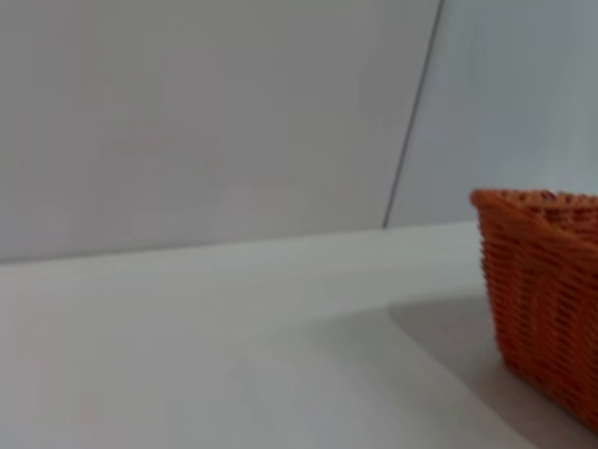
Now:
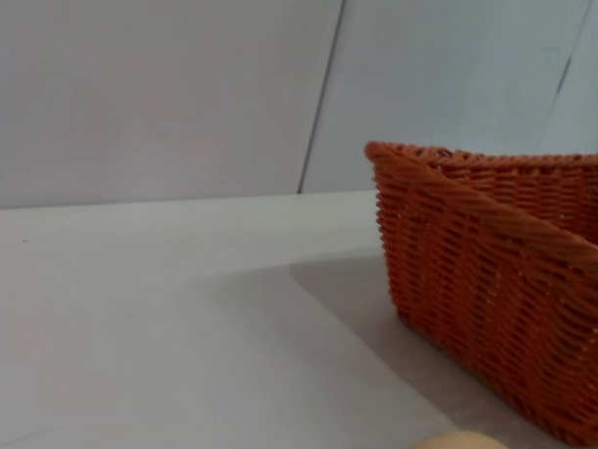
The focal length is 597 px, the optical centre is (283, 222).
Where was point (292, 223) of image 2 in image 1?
[382, 262]
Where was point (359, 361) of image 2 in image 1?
[471, 413]
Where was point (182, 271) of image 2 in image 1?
[283, 317]
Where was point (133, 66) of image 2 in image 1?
[231, 118]
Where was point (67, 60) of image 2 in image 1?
[173, 117]
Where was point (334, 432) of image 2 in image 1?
out of view
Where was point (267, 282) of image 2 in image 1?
[367, 327]
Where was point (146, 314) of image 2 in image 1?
[257, 364]
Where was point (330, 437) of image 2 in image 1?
out of view
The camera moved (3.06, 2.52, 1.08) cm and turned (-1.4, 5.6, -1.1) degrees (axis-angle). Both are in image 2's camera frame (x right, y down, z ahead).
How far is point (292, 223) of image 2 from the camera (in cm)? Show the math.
Match in image 1: (382, 262)
Lens distortion: small
Without the rotation = (382, 262) rotated by (1.4, -5.6, 1.1) degrees = (322, 248)
Disparity in x = 322 - 292 = 30 px
Pixels from centre = 322 - 283 = 39 px
Depth = (focal length * move right - pixels from centre * move ahead) / disparity = (597 * 3.06 - 39 * 1.08) / 30 = (1826.82 - 42.12) / 30 = 1784.7 / 30 = 59.5 cm
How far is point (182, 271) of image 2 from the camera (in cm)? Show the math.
Match in image 1: (283, 317)
Lens distortion: small
Without the rotation = (283, 317) rotated by (1.4, -5.6, 1.1) degrees = (223, 302)
Disparity in x = 223 - 182 = 41 px
Pixels from centre = 223 - 283 = -60 px
Depth = (focal length * move right - pixels from centre * move ahead) / disparity = (597 * 3.06 - (-60) * 1.08) / 41 = (1826.82 - (-64.8)) / 41 = 1891.62 / 41 = 46.1 cm
